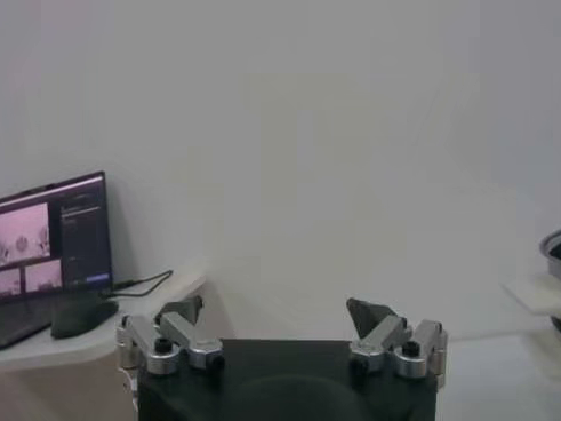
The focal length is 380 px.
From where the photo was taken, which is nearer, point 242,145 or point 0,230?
point 242,145

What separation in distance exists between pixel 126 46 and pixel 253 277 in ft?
1.864

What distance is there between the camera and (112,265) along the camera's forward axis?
0.838 meters

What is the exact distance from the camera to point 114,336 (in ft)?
1.543

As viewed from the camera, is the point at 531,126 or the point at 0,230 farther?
the point at 0,230

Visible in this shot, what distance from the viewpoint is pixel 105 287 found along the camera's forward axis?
0.764m

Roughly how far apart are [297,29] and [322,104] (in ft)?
0.505

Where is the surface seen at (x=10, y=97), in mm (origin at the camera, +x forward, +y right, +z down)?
(870, -652, -272)

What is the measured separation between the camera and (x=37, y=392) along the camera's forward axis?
910 mm

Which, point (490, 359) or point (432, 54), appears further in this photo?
point (432, 54)

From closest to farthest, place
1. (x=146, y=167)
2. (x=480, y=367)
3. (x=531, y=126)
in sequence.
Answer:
1. (x=480, y=367)
2. (x=531, y=126)
3. (x=146, y=167)

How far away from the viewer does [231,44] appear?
75.4 centimetres

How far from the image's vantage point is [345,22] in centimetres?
70.7

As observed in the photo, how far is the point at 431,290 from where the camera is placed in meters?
0.703

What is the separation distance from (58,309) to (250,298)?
35.8cm

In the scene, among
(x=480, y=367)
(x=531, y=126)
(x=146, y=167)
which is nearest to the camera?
(x=480, y=367)

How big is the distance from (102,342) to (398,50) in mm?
673

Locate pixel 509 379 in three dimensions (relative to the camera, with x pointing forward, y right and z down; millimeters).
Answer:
(551, 328, 242)

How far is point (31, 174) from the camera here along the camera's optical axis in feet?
2.861

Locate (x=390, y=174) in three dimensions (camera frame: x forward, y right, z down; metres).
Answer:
(0.710, 0.203, -0.067)

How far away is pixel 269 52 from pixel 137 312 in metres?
0.537

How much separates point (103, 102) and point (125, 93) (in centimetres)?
5.8

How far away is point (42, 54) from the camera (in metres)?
0.842
